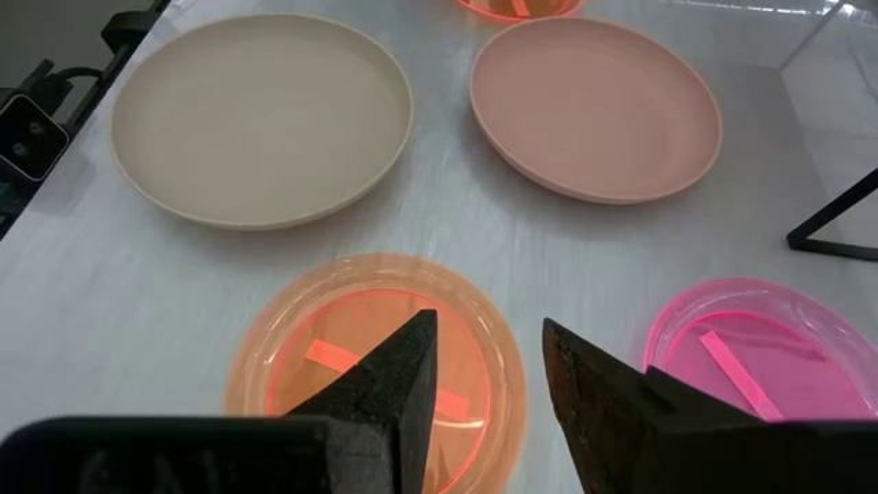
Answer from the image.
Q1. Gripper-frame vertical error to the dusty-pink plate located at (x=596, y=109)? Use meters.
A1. up 0.036

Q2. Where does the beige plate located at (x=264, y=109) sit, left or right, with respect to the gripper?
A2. left

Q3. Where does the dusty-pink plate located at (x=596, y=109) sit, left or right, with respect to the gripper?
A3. right

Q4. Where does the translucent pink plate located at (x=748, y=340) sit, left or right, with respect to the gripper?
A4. right

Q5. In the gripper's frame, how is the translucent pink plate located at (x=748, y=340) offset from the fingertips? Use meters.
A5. right 0.176; down 0.091; forward 0.137

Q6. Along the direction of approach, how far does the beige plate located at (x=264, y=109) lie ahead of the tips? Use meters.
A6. 0.243

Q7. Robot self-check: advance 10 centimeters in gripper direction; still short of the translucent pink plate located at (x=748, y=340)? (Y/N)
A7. Y

